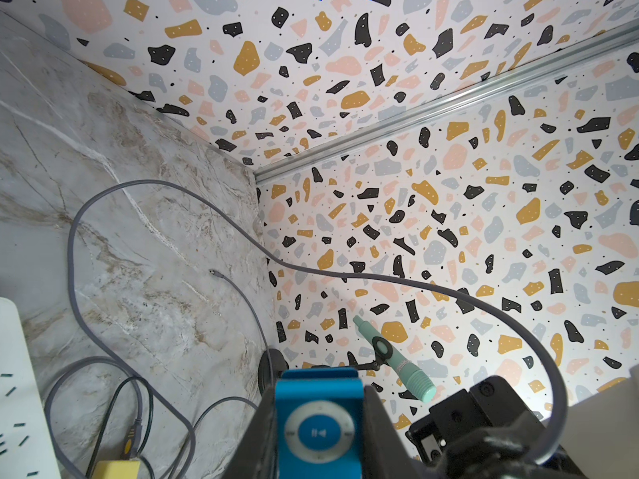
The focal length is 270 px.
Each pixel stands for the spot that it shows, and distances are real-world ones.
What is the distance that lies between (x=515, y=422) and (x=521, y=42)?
2.244 ft

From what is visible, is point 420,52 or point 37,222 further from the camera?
point 420,52

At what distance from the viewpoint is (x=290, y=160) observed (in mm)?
780

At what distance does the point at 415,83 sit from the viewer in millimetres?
602

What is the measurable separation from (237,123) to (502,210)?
0.648m

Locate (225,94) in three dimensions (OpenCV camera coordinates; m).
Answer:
(-0.180, -0.259, 0.521)

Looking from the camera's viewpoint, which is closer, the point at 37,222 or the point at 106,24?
the point at 37,222

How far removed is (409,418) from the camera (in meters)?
0.670

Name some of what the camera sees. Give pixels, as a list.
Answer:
- grey cable [165,183]

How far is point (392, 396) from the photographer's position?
0.683m

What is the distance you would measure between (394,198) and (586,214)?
416mm

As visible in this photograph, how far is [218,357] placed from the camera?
1.619 feet

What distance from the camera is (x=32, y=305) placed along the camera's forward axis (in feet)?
0.894

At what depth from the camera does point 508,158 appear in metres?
0.656

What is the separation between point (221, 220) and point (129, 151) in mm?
210

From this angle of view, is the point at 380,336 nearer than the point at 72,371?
No

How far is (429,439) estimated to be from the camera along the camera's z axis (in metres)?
0.157

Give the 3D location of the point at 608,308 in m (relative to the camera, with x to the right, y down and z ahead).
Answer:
(0.631, 0.142, 0.590)
